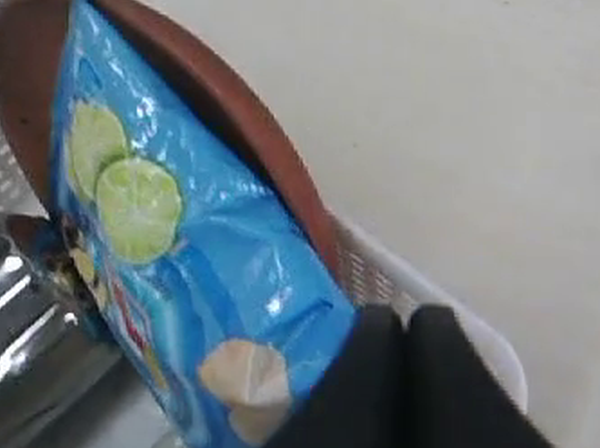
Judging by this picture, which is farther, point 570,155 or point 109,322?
point 570,155

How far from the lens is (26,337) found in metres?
0.289

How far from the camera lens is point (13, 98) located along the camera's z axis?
0.300m

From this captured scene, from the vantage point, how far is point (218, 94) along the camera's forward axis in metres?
0.217

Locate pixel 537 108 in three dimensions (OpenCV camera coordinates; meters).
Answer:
(0.096, -0.046, 0.349)

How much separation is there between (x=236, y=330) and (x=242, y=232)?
0.023m

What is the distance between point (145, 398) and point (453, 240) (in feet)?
0.412

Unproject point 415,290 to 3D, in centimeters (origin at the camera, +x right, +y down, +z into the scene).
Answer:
(3.4, 2.0, 26.1)

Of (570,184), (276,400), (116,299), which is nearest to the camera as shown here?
(276,400)

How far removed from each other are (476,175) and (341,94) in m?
0.066

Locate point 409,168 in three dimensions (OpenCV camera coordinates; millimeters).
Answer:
(43, -22, 348)

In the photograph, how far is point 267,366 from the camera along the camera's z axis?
210 mm

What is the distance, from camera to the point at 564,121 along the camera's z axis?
0.345 m

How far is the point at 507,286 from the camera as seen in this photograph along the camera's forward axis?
12.87 inches

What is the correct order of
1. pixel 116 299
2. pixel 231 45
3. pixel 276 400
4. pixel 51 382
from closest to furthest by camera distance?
pixel 276 400, pixel 116 299, pixel 51 382, pixel 231 45

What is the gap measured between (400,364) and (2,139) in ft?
0.877

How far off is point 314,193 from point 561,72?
172 mm

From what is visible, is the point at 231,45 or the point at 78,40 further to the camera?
the point at 231,45

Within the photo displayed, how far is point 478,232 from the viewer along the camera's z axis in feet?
1.100

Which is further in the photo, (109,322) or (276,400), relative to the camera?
(109,322)

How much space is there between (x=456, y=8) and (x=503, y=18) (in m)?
0.021

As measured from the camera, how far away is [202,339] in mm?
219

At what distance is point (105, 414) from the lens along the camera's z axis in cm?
33.1
